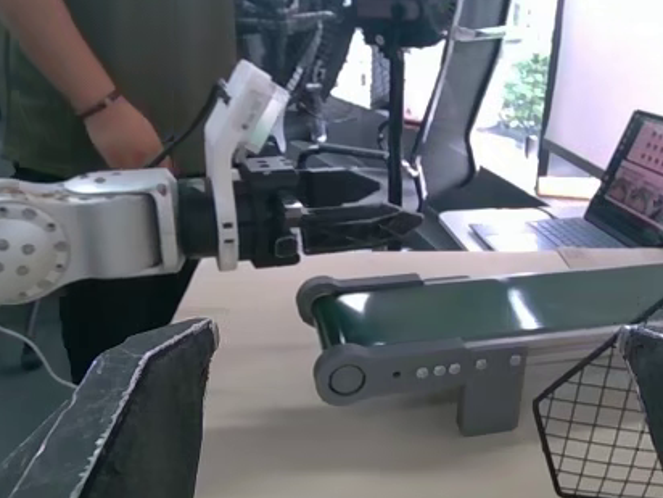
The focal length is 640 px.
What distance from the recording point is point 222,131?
0.362 metres

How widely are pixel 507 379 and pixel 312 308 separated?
144mm

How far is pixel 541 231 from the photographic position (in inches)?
42.07

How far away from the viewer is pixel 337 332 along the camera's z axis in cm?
40.7

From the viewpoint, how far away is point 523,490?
0.362m

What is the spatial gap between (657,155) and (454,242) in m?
0.359

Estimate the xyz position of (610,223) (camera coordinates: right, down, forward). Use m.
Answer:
(0.480, -0.044, 1.067)

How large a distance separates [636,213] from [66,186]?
0.921 m

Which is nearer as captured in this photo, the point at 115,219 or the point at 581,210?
the point at 115,219

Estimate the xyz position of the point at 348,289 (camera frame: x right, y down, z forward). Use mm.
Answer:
(13, 29, 458)

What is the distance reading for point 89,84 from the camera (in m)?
0.829

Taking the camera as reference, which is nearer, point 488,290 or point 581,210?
point 488,290

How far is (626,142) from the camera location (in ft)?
3.589

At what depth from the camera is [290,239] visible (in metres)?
0.388

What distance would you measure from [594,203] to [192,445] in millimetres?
1140

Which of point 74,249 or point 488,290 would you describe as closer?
point 74,249

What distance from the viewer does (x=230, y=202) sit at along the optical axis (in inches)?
14.60

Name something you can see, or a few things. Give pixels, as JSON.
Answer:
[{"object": "person", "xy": [108, 29]}]
